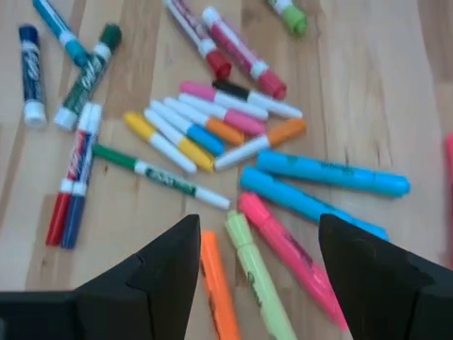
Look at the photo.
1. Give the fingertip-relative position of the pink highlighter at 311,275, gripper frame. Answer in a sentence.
The end effector reaches the pink highlighter at 311,275 with its fingertips after moving 0.049 m to the right, 0.093 m down and 0.086 m forward.
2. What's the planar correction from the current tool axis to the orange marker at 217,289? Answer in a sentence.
The sideways and vertical offset from the gripper's axis to the orange marker at 217,289 is 0.020 m to the left and 0.106 m down.
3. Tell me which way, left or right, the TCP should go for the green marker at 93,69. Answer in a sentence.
For alignment with the green marker at 93,69, the direction of travel is left.
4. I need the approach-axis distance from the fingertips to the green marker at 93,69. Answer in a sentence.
Measured along the approach axis, the fingertips are short of the green marker at 93,69 by 0.218 m.
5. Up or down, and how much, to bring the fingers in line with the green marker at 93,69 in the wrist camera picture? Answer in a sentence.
In the tool frame, the up-or-down offset from the tool line to the green marker at 93,69 is 0.044 m up.
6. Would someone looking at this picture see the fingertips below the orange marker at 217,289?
No.
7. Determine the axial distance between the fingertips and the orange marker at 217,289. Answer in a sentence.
Along the tool axis, the orange marker at 217,289 sits beyond the tool tip by 0.086 m.
